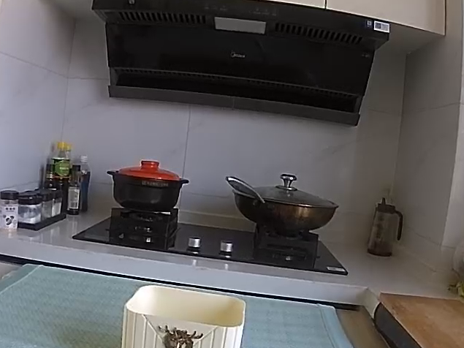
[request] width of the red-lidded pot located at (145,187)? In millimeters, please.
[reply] around 205 millimeters
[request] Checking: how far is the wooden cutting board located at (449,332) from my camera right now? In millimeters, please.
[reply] around 708 millimeters
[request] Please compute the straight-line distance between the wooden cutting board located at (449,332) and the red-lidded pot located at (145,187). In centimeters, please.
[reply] around 90.7 centimeters
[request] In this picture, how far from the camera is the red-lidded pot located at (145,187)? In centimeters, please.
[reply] around 131.2 centimeters
